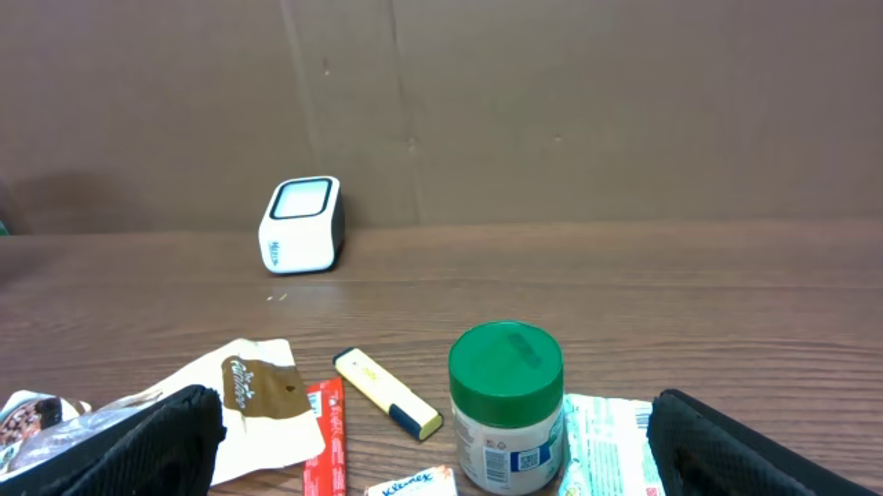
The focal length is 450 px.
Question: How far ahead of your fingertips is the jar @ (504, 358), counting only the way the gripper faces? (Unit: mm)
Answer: ~131 mm

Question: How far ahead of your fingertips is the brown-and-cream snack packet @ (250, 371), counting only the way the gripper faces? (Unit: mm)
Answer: ~207 mm

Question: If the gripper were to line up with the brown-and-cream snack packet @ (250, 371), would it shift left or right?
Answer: left

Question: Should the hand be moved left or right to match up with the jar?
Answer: right

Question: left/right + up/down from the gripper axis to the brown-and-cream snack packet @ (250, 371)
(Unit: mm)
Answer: 150 mm left, 166 mm down

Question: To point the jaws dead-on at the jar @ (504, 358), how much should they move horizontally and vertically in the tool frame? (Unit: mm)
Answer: 37 mm right, 91 mm down

